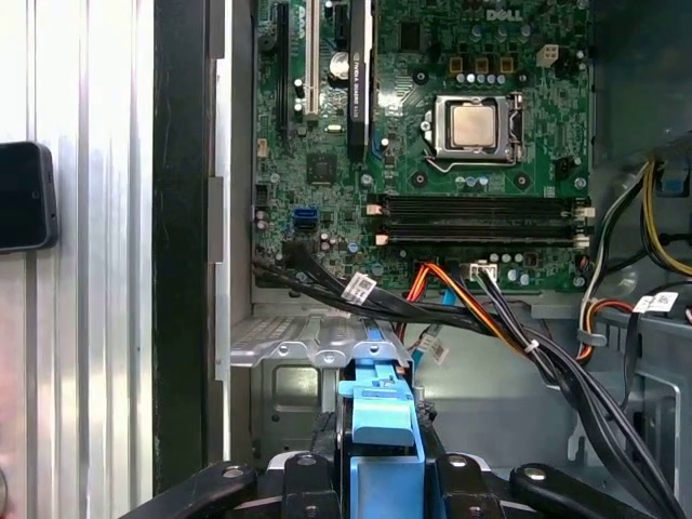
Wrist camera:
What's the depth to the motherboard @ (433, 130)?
31cm
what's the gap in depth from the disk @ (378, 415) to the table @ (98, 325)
21cm
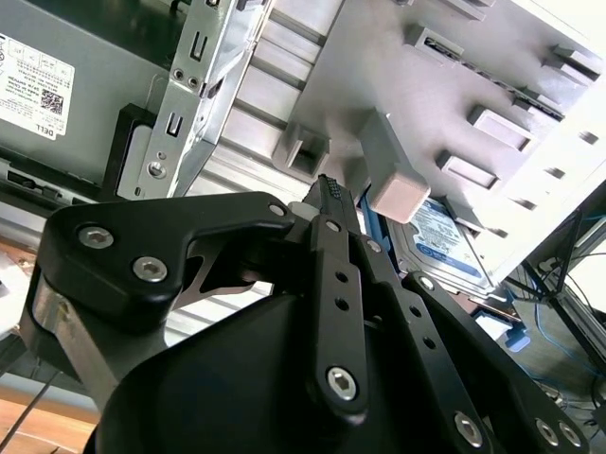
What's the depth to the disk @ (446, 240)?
30cm
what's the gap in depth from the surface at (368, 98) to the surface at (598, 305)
104cm
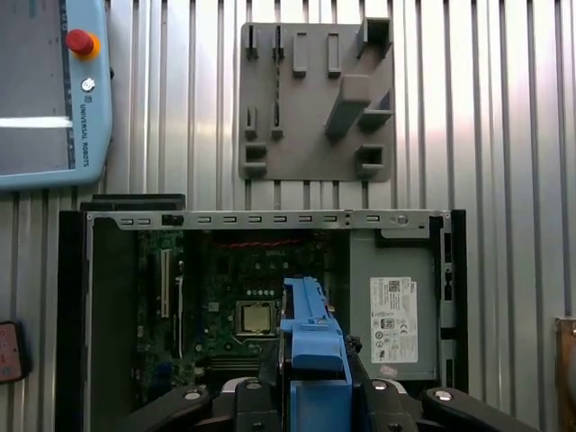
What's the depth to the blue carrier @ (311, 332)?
14cm
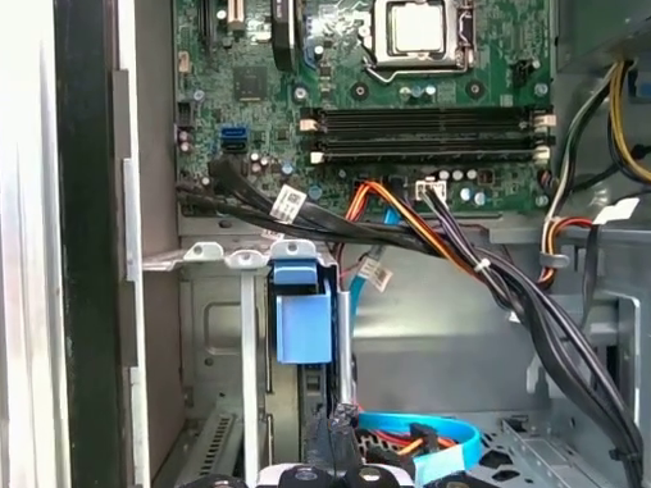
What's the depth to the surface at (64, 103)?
17cm
